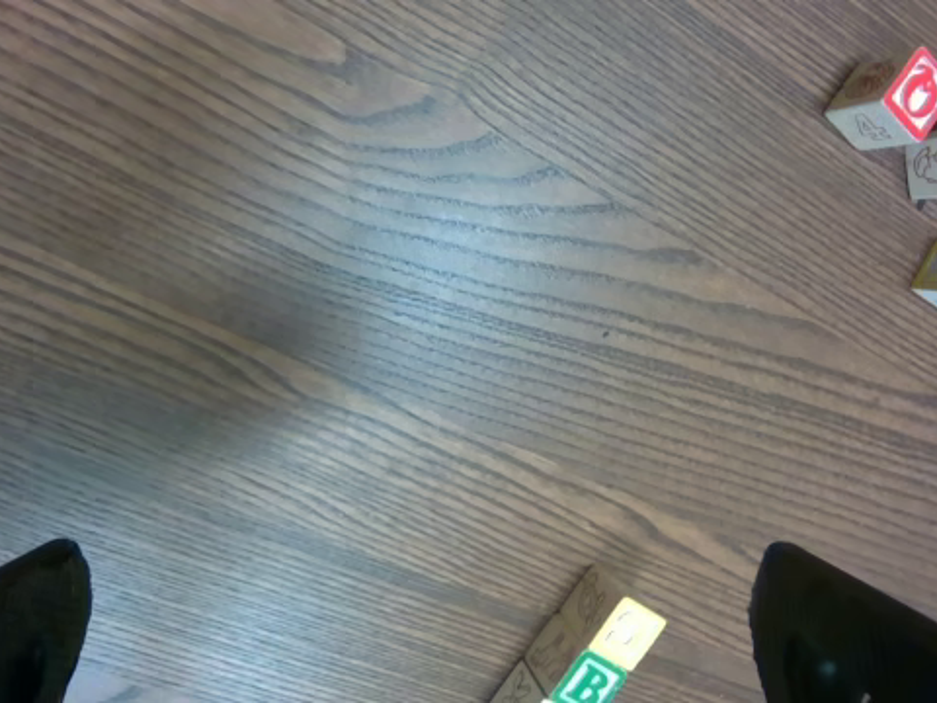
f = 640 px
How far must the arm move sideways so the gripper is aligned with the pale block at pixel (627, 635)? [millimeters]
102 millimeters to the right
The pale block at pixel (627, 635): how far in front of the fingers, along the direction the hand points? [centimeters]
13.5 centimeters
